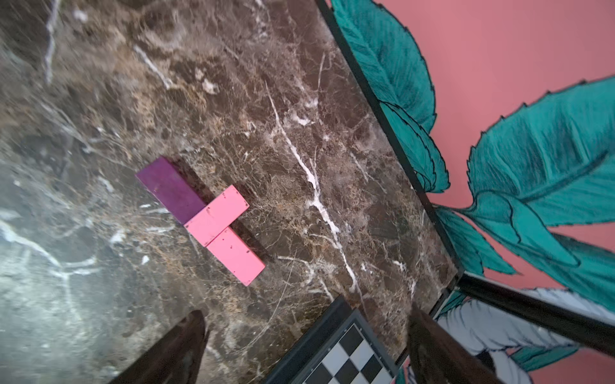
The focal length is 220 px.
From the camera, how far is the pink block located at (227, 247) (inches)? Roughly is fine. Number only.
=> 9
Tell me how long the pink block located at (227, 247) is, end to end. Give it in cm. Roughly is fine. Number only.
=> 6
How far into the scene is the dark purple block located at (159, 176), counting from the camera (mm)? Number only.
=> 204
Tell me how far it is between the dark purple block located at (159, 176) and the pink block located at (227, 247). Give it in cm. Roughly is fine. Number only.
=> 9
